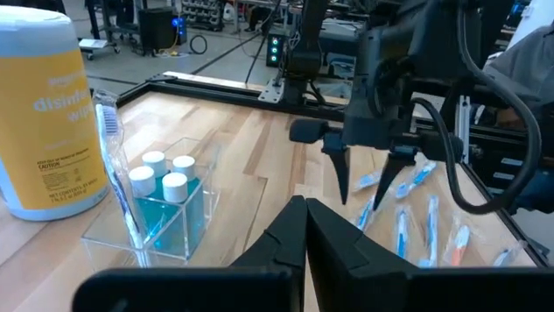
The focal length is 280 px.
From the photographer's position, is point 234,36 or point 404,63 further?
point 234,36

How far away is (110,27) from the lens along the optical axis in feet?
12.45

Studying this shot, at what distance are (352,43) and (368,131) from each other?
752 millimetres

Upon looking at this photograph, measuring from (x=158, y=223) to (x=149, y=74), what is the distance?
347.4 centimetres

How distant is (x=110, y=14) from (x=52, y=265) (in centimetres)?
446.4

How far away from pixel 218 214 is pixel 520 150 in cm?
70.1

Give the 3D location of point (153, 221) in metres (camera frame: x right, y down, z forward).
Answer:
(-0.122, 0.064, 0.278)

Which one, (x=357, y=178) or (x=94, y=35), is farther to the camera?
(x=94, y=35)

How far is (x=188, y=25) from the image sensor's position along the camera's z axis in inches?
182.62

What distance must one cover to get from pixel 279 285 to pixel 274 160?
0.46 metres

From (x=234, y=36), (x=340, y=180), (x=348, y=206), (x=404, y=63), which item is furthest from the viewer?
(x=234, y=36)

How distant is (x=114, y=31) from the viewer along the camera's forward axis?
385.2 cm

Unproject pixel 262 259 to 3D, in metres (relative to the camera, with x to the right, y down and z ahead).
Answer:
(-0.003, 0.022, 0.061)

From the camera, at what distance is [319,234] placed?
0.08 meters

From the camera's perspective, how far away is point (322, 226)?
7.9 cm

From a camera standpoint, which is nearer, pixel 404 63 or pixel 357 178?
pixel 404 63

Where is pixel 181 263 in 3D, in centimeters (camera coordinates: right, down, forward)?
(-10.2, 11.4, 30.0)

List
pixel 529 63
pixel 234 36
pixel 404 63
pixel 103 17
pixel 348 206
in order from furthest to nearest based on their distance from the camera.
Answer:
pixel 234 36
pixel 103 17
pixel 529 63
pixel 348 206
pixel 404 63

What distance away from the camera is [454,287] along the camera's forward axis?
0.04 m

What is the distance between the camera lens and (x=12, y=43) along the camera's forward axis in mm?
239

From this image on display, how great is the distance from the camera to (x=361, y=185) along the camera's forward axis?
1.484 ft

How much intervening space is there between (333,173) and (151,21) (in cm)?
408.5

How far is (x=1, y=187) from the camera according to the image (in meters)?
0.30
